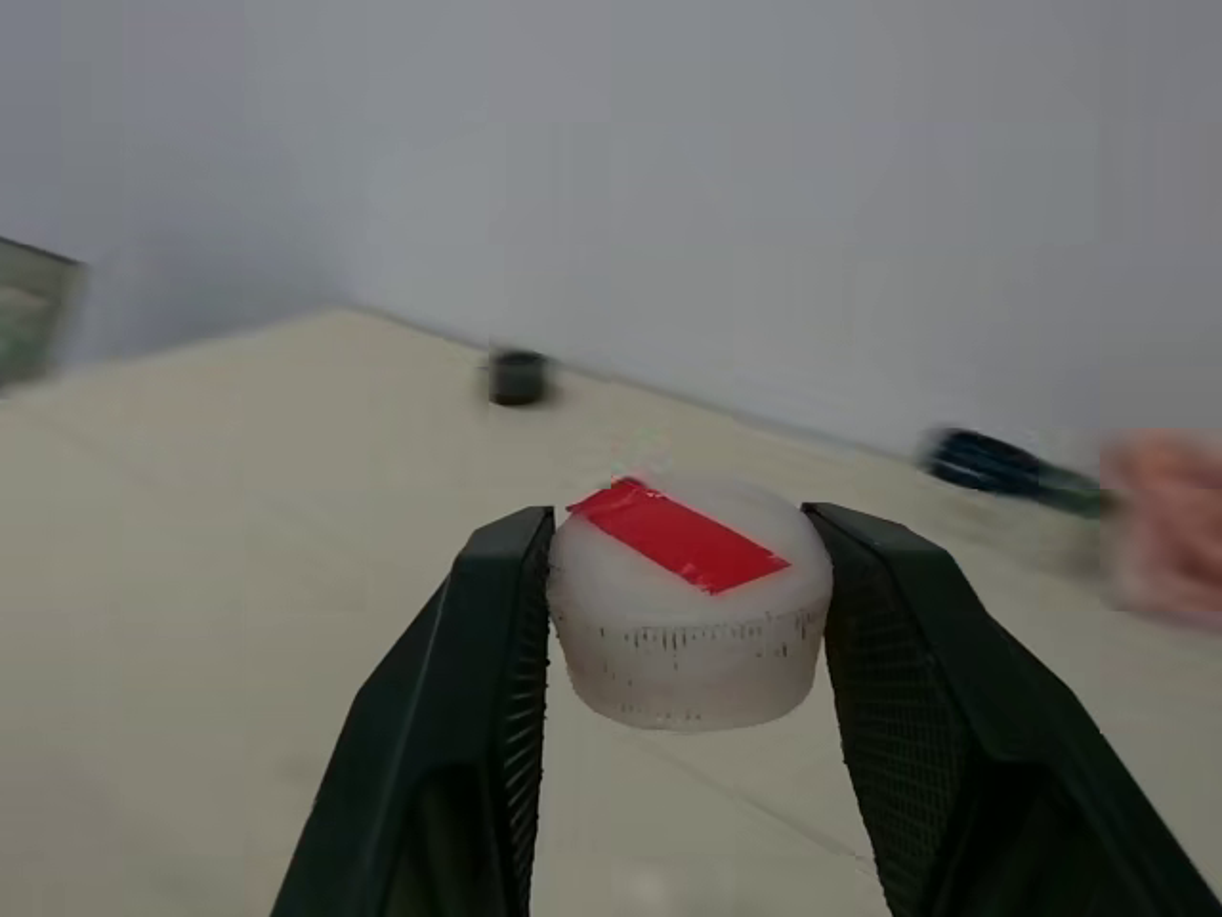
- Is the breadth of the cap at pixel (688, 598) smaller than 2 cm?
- Nope
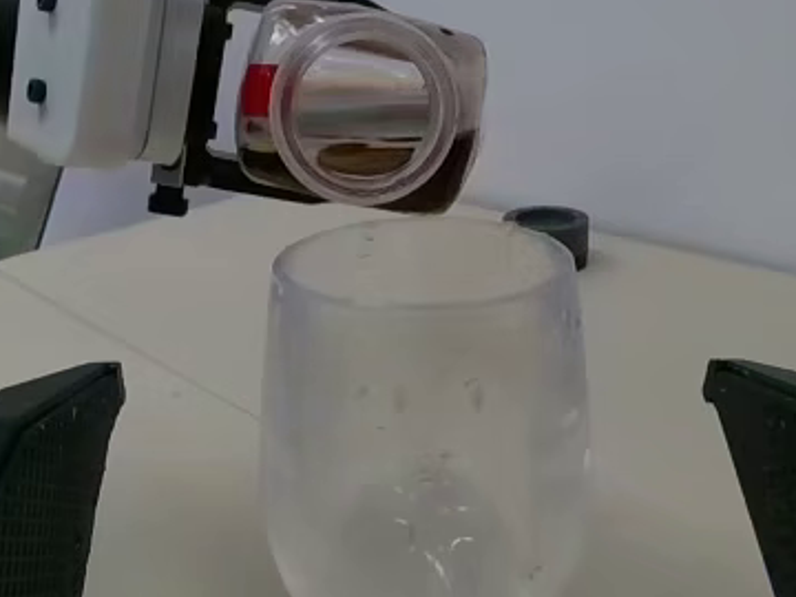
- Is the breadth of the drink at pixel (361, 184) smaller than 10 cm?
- Yep
